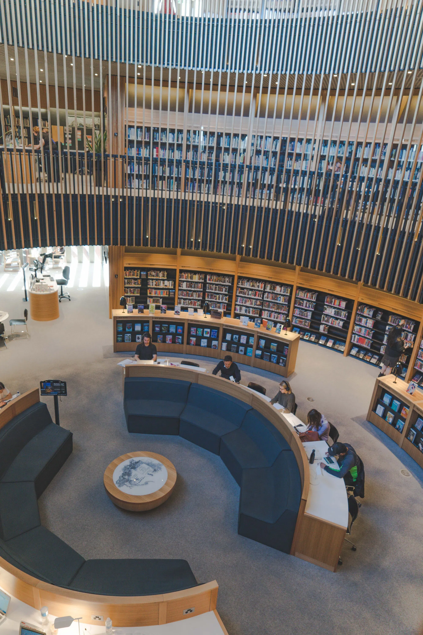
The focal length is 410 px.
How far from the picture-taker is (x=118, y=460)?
19.1 feet

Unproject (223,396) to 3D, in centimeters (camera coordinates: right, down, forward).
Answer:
(20, 134, 690)

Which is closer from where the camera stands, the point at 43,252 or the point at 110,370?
the point at 110,370

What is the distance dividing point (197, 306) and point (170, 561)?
7.60m

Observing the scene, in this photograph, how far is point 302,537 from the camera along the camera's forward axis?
476 cm

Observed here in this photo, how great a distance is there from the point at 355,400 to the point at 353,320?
7.68ft

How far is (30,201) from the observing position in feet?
27.9

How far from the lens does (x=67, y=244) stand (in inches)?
359

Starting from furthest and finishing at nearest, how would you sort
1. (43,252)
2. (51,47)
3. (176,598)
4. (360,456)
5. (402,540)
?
(43,252) > (51,47) > (360,456) > (402,540) > (176,598)

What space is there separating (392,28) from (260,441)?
753 cm

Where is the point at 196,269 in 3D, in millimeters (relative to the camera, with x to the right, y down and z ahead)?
(-406, -1291, 10969)

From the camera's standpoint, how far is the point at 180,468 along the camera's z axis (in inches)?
246

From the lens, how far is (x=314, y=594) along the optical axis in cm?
446

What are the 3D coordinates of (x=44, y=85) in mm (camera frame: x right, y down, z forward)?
(-4383, -6087, 10727)

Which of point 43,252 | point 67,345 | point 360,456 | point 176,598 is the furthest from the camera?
point 43,252

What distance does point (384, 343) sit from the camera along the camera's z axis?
9734 millimetres

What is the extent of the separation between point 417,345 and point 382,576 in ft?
17.1

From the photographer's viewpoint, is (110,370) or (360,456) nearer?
(360,456)

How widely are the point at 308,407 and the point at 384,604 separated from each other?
3.86 m

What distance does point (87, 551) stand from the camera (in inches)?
188

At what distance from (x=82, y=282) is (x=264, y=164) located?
869cm

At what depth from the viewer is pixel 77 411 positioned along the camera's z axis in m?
7.36

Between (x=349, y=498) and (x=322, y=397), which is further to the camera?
(x=322, y=397)
